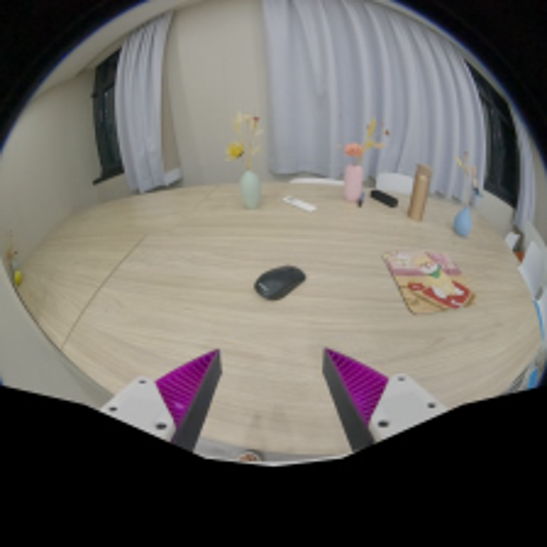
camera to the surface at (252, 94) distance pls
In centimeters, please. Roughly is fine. Maybe 95cm.
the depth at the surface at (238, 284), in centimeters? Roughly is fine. Its depth is about 44cm.
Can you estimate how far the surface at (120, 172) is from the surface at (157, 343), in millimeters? approx 1826mm
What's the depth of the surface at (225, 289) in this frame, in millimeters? 435mm or so.
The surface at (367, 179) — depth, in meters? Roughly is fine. I'd say 1.27m.
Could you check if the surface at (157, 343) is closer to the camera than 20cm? No
